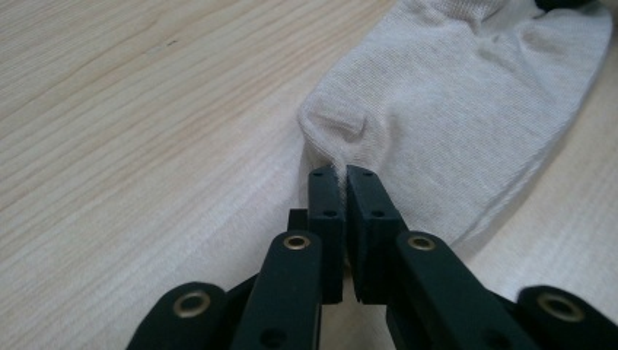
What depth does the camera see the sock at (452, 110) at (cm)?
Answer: Approx. 12.2 centimeters
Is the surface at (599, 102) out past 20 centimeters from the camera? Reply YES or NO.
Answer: NO
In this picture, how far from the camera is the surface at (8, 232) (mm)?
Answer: Approx. 117 millimeters
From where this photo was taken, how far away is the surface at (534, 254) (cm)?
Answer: Approx. 11.1 centimeters
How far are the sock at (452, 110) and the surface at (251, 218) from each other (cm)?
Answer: Approx. 8.7 centimeters
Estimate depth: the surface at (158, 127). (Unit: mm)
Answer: Approx. 139 millimeters
